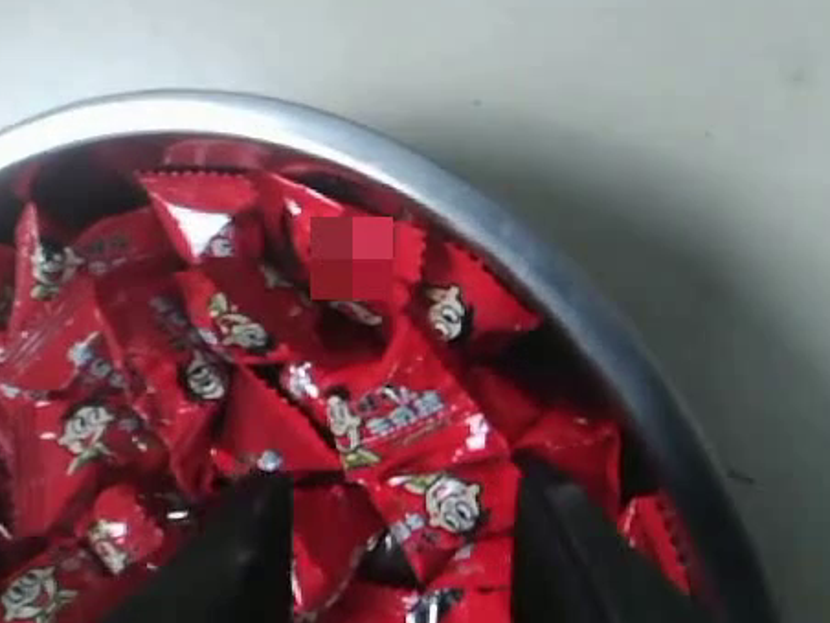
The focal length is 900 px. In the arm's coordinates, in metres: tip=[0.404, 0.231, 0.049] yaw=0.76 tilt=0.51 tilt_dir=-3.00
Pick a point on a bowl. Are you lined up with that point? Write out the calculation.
Bowl: pixel (347, 160)
Going straight down, the gripper lands at: (495, 465)
Error right in the picture ≈ -0.025 m
Error up in the picture ≈ 0.052 m
Picture right, in the arm's axes = (cos(yaw), sin(yaw)) = (cos(0.76), sin(0.76)) = (0.725, 0.689)
Picture up, in the arm's axes = (-sin(yaw), cos(yaw)) = (-0.689, 0.725)
Move = error right × picture right + error up × picture up = -0.025 × (0.725, 0.689) + 0.052 × (-0.689, 0.725) = (-0.054, 0.020) m
Goal = tip + move = (0.404, 0.231) + (-0.054, 0.020) = (0.350, 0.251) m
Length of the move = √((-0.054)² + 0.020²) = 0.058 m
Lined up (within 0.02 m)? 0.058 ≥ 0.02, so no
